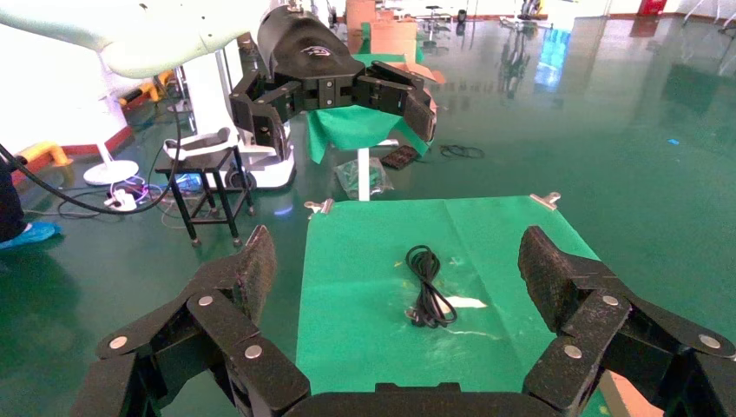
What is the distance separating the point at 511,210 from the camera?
2.996 feet
